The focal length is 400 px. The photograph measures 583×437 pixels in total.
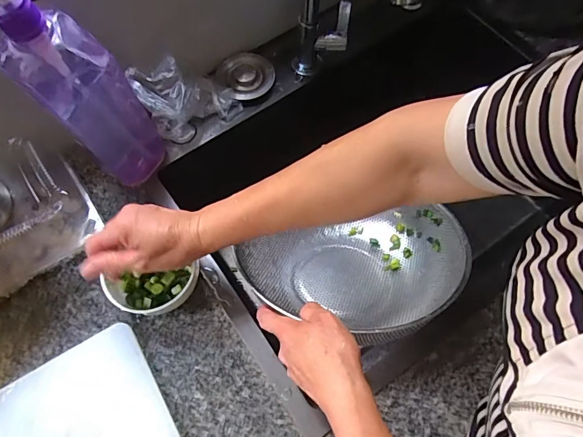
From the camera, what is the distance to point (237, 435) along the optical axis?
42.6cm

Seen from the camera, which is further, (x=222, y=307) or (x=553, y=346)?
(x=222, y=307)

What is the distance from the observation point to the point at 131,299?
44.8 cm

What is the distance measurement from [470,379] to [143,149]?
1.566 ft

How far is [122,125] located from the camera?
47.3 centimetres

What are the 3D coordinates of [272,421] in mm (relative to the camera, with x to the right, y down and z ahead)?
(-21, 217, 431)

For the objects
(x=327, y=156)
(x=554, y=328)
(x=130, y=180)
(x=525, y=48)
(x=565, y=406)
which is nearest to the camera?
(x=565, y=406)

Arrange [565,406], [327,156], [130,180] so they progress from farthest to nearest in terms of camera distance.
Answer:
1. [130,180]
2. [327,156]
3. [565,406]

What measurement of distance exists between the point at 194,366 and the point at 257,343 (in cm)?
7.4

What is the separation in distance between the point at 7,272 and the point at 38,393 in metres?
0.140

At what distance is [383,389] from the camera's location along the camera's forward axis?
1.458 feet

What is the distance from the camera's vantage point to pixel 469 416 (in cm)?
43.6

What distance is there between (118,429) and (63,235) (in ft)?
0.769

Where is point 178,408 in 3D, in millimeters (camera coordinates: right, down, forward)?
(-123, 206, 435)

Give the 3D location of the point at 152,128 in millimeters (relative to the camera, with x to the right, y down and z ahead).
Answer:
(-181, -117, 519)

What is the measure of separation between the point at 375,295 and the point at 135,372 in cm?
30.3

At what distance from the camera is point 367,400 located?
30.6 centimetres

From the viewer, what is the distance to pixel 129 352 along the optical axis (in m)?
0.452

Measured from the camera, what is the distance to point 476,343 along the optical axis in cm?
46.7

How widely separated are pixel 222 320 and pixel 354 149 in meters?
0.261

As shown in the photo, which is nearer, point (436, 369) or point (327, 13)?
point (436, 369)

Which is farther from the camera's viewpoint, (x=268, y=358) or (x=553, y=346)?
(x=268, y=358)

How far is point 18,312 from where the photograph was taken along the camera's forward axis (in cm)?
46.9
